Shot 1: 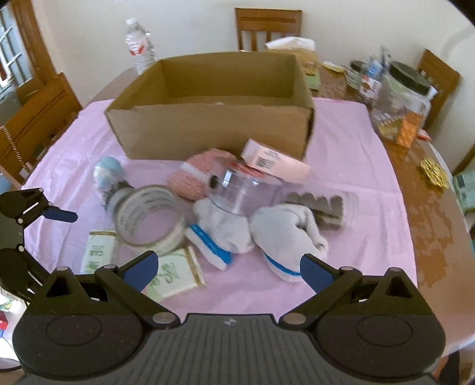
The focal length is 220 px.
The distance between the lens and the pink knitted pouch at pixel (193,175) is 27.7 centimeters.
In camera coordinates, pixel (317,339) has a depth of 4.4 centimeters.
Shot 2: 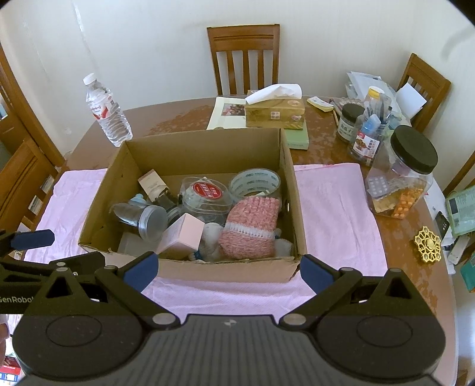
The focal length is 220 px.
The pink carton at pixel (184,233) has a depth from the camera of 25.1 centimeters.
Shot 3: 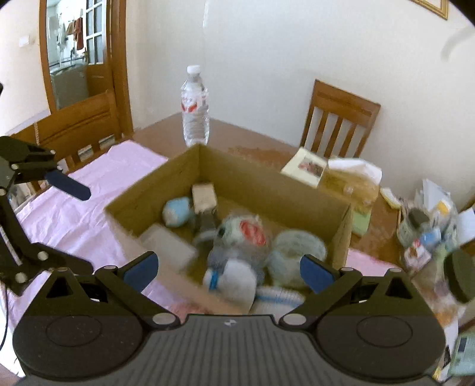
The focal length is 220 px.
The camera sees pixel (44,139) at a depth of 47.6 centimeters.
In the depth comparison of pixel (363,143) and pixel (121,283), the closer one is pixel (121,283).
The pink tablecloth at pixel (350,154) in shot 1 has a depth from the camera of 32.4 centimeters.
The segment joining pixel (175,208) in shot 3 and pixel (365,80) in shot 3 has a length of 115.4 centimeters.
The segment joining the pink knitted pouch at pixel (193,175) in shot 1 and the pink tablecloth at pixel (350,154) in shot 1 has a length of 25.6 centimeters.
